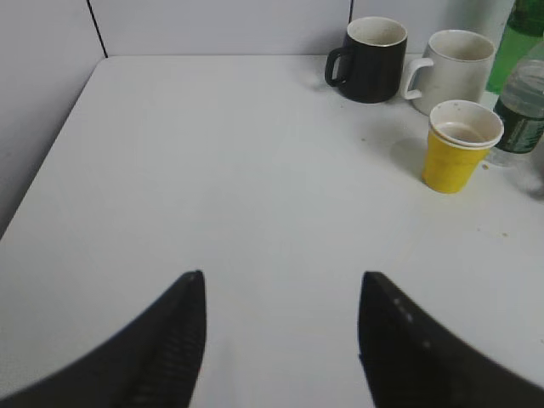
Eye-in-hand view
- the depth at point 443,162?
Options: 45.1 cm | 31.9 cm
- 45.1 cm
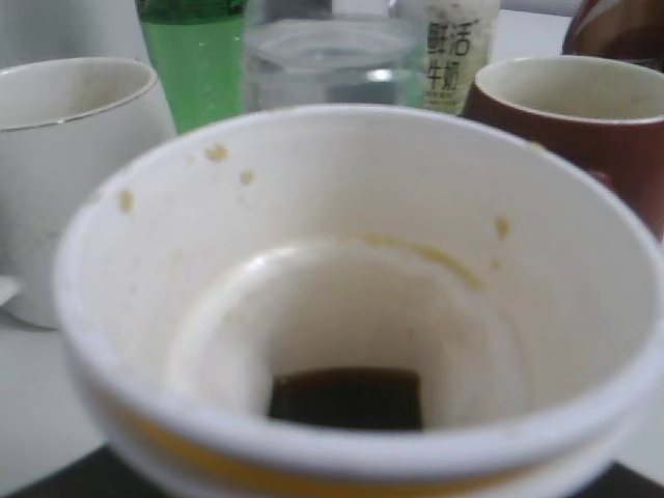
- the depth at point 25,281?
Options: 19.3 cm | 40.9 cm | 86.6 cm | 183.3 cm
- 19.3 cm
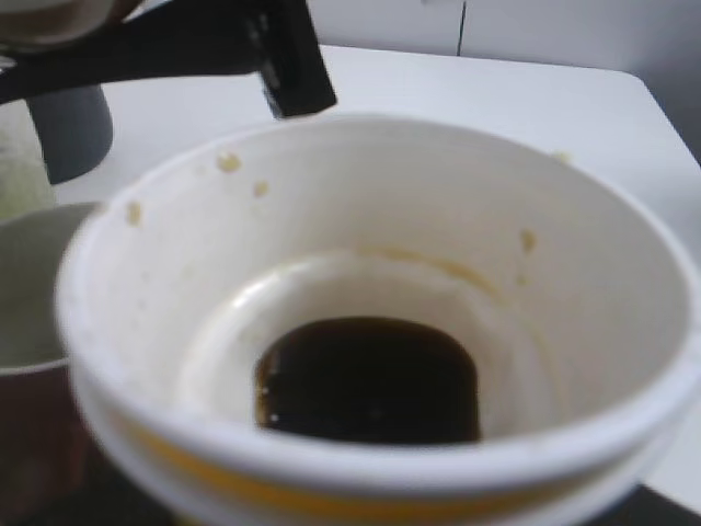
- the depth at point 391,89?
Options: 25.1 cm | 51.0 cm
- 51.0 cm
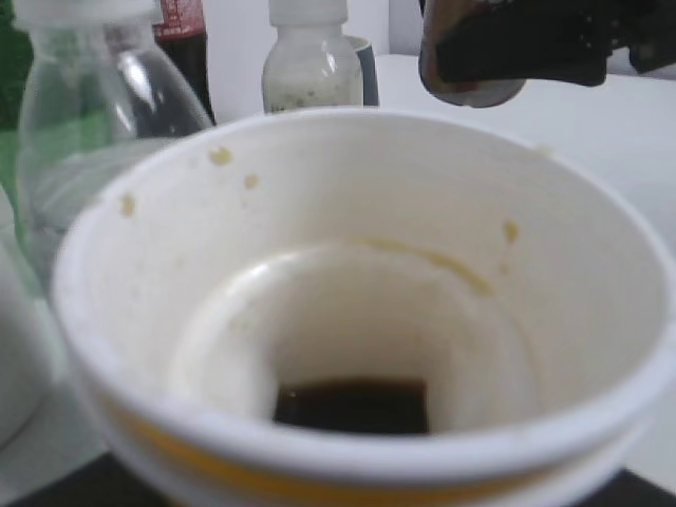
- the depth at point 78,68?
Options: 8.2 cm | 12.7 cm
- 12.7 cm
